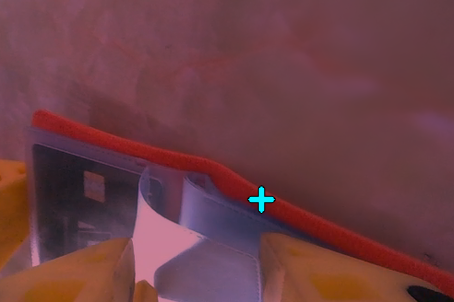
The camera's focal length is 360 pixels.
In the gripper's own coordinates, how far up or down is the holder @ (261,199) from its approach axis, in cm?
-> Up 0.7 cm.
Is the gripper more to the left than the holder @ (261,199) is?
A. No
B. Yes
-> B
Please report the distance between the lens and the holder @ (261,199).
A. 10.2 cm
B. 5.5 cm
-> A
